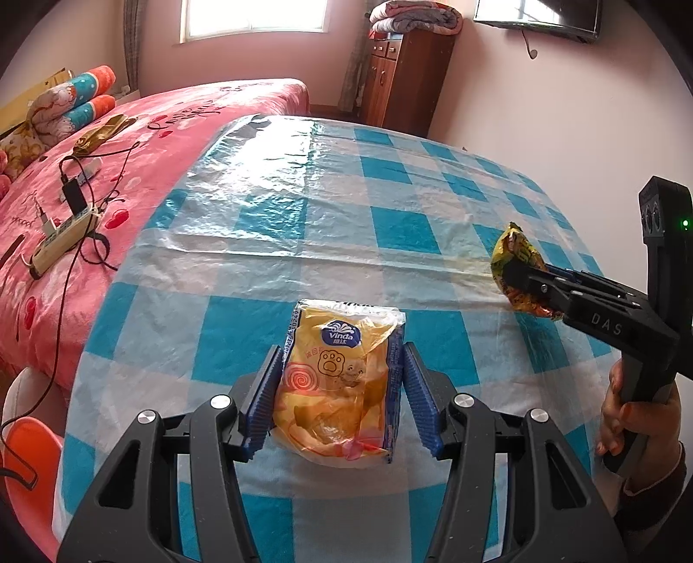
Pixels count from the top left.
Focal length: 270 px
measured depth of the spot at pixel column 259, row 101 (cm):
75.4
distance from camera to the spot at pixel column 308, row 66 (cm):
183.5
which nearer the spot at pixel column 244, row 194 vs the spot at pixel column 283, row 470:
spot at pixel column 283, row 470
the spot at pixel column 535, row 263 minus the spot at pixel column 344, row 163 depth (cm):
-12.8
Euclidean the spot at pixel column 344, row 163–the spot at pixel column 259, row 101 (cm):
75.2
